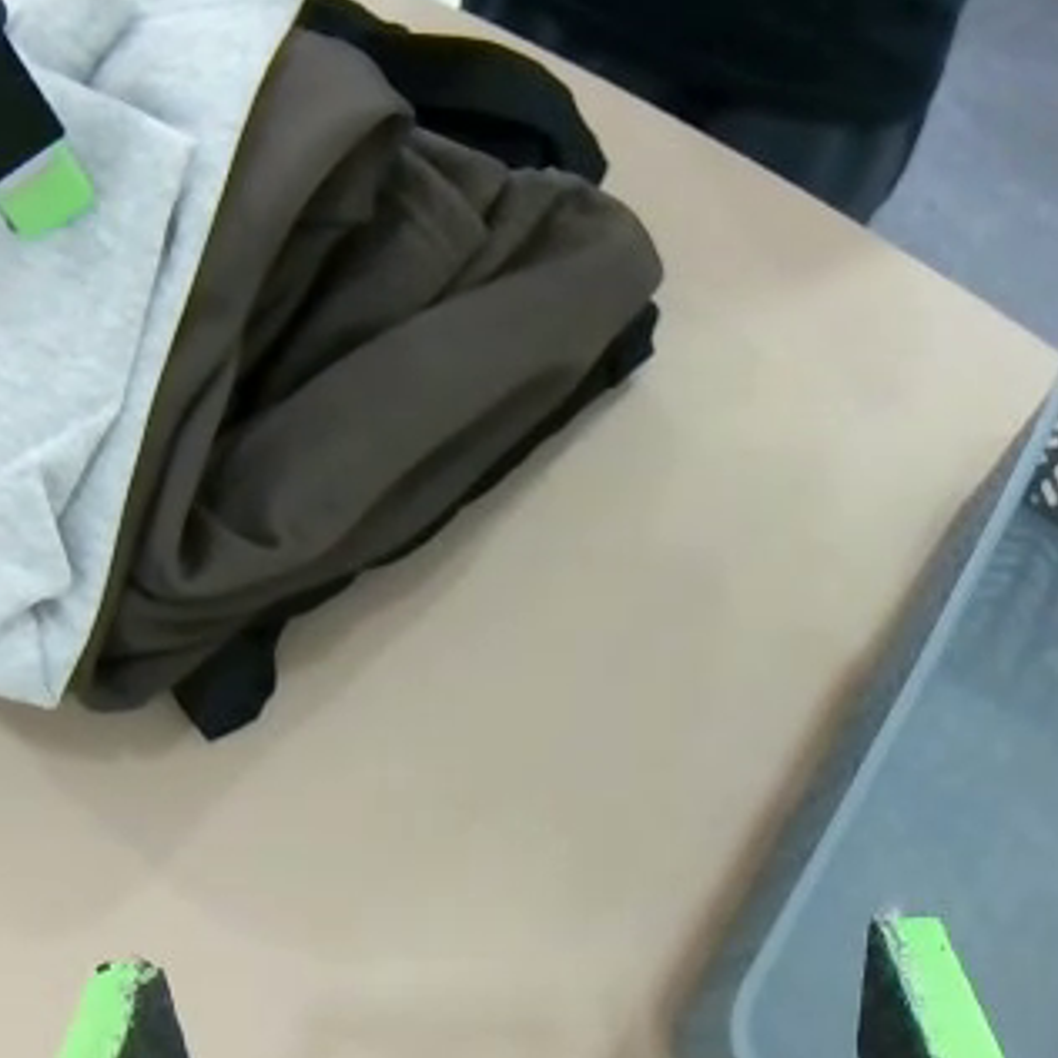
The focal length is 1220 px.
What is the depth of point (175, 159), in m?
0.29
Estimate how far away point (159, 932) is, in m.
0.40
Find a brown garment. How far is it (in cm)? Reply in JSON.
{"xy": [410, 303], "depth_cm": 36.4}
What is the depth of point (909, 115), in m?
0.71
